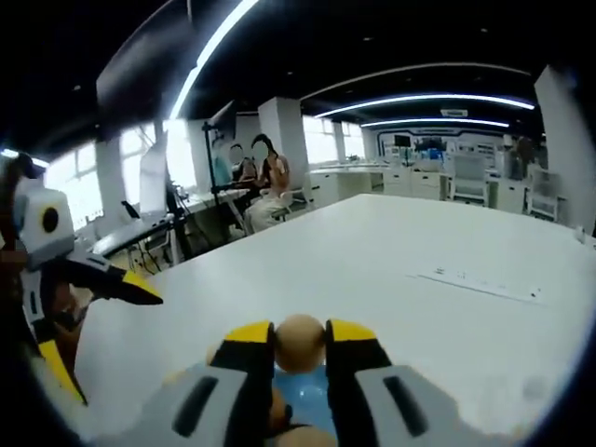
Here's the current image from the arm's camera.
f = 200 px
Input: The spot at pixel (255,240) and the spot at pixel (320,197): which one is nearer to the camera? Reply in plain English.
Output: From the camera's viewpoint, the closer of the spot at pixel (255,240) and the spot at pixel (320,197) is the spot at pixel (255,240).
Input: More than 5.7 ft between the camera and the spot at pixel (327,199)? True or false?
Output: True
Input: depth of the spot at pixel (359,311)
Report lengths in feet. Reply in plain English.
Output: The distance between the lens and the spot at pixel (359,311) is 0.8 ft.
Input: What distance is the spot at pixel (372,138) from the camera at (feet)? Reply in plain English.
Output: By my estimate, the spot at pixel (372,138) is 18.5 ft from the camera.
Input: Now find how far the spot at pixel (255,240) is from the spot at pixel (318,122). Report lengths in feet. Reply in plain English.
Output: Taking depth into account, the spot at pixel (318,122) and the spot at pixel (255,240) are 18.5 ft apart.
